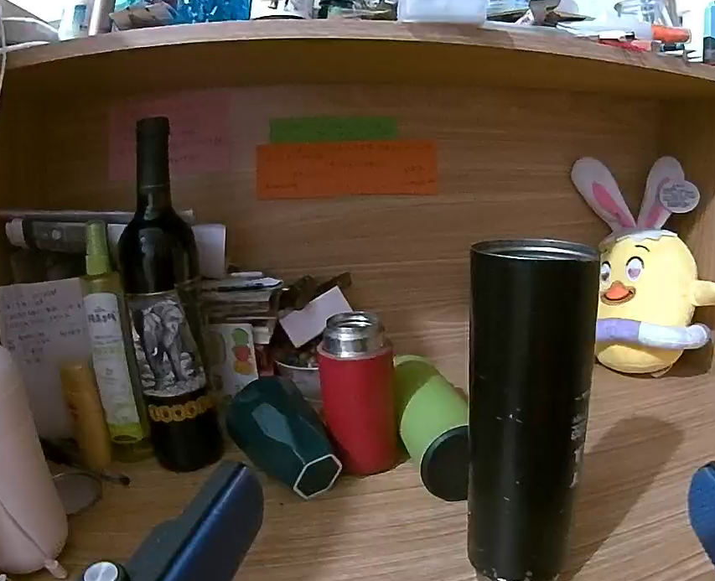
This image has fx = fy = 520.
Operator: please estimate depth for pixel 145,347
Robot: Close to 39.1 centimetres.
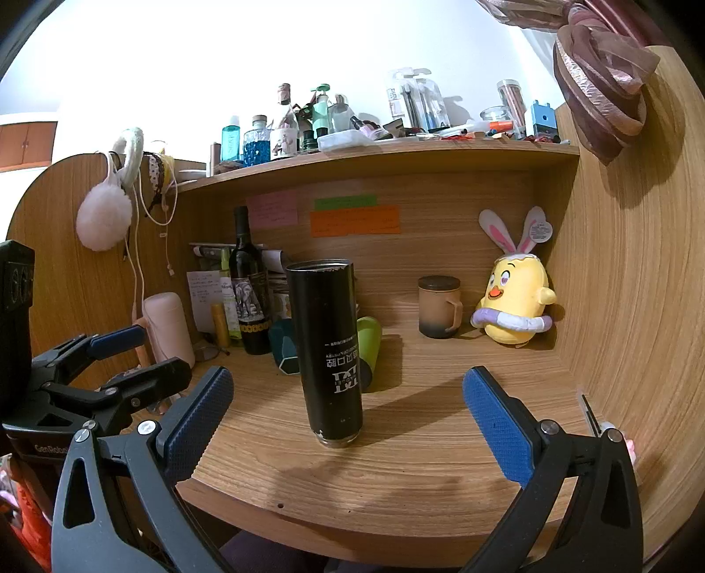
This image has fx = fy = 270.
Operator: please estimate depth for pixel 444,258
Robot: Close to 57.4 centimetres.
